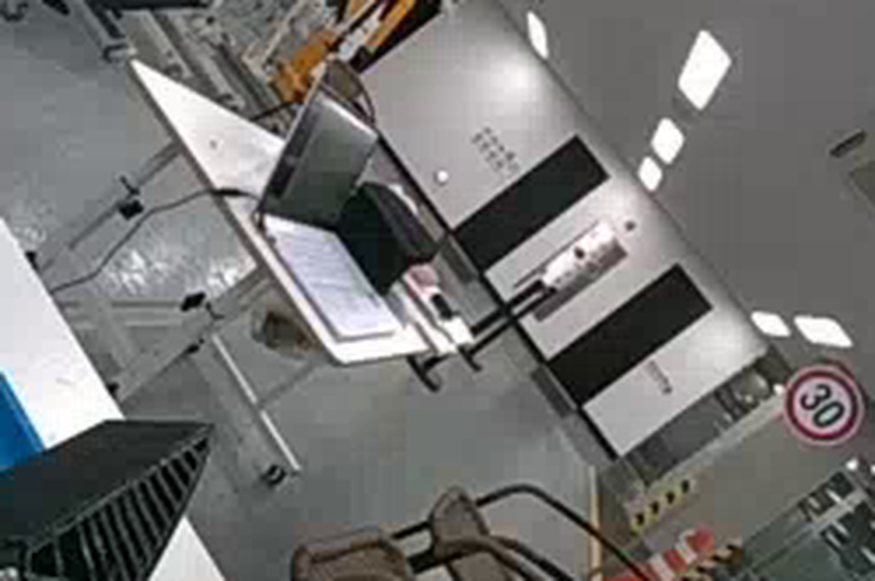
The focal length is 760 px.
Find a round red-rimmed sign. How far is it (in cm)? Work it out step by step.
Pixel: (824, 397)
Edges: (785, 404), (862, 404)
Apparent size = 862 - 785 = 77 px
True size ~ 47.7 cm
Distance from the camera = focal length * true size / apparent size = 760 * 47.7 / 77 = 470.8 cm
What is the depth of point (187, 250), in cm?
289.3
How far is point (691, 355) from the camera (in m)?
10.249
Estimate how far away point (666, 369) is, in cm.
1027.1
